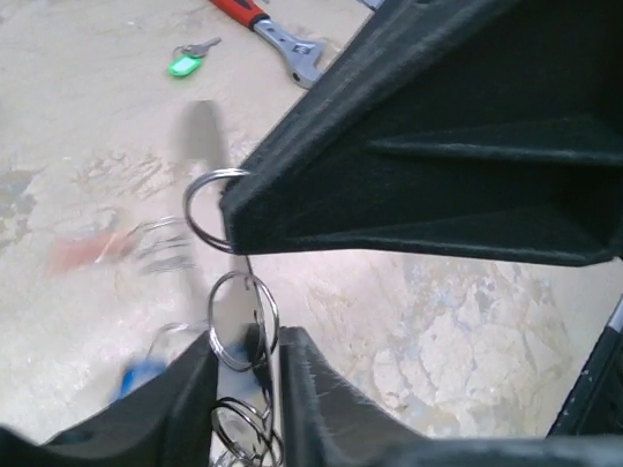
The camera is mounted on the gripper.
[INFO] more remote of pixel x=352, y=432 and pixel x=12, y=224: pixel x=12, y=224
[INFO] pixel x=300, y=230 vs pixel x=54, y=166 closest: pixel x=300, y=230
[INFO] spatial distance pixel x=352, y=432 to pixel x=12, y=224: 37.6 centimeters
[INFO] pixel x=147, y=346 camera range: 33.9 centimeters
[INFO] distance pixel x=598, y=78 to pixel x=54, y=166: 41.2 centimeters
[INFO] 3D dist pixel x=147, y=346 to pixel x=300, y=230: 27.1 centimeters
